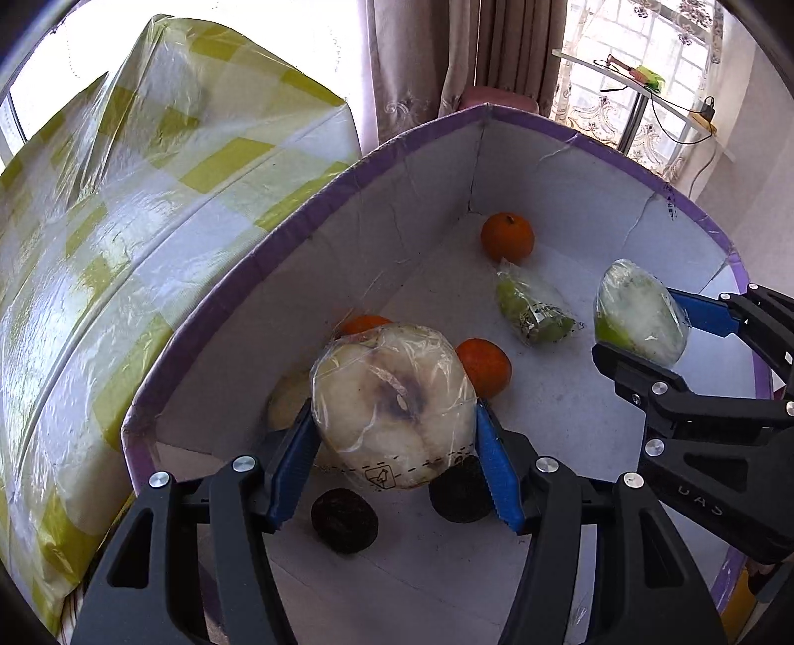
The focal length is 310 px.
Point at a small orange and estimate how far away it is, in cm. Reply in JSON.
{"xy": [489, 368], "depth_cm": 17.0}
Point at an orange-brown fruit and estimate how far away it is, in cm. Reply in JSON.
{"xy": [357, 323], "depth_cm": 18.7}
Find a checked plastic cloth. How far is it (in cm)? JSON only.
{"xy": [169, 166], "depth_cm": 16.7}
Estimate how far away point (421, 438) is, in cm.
9.6
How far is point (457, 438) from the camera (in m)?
0.100
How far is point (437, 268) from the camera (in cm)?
24.5
